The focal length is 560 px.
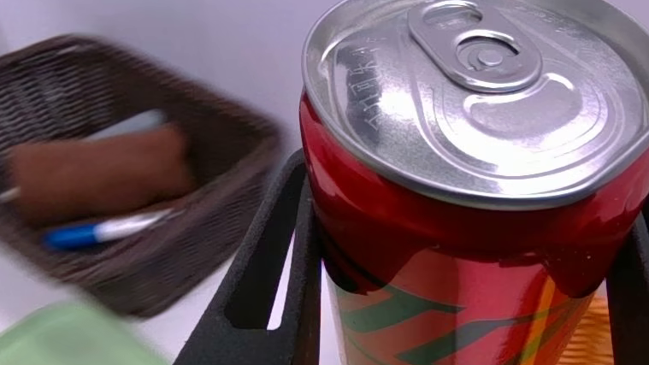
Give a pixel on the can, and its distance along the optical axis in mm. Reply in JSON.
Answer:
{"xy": [471, 232], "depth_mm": 81}

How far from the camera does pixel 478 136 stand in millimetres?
84

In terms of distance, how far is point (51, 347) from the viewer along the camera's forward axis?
431mm

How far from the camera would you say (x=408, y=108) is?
90 mm

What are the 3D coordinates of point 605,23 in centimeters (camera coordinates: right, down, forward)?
(5.6, -3.2, 10.3)

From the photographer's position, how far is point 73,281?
356mm

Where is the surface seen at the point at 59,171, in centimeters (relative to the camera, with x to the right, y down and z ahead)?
(-20.9, -0.9, 47.8)

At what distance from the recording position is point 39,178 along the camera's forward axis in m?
0.47

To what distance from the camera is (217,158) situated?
0.52m

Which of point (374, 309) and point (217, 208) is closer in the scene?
point (374, 309)

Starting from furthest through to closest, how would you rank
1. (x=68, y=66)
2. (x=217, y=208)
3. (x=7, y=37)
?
(x=7, y=37) → (x=68, y=66) → (x=217, y=208)

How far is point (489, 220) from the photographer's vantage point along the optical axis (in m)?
0.08

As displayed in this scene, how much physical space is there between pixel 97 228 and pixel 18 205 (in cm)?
5.9

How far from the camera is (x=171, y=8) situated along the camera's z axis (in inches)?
19.50

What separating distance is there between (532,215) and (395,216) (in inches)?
0.81

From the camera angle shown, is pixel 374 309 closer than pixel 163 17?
Yes

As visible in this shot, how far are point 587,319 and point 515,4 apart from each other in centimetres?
28.5

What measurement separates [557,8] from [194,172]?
0.47m
